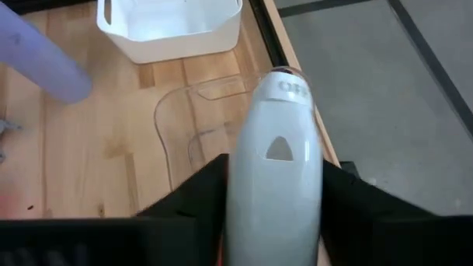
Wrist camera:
1. Looking down the gripper's axis, how far ahead of the tips is the purple bottle? Reply in plain English.
20.4 centimeters or so.
2. Where does the purple bottle sit laterally compared with the fingertips? Reply in plain English.
Something like 26.4 centimeters to the left.
3. The purple bottle - up or down from the tool axis in the wrist image? Reply in plain English.
Camera frame says up.
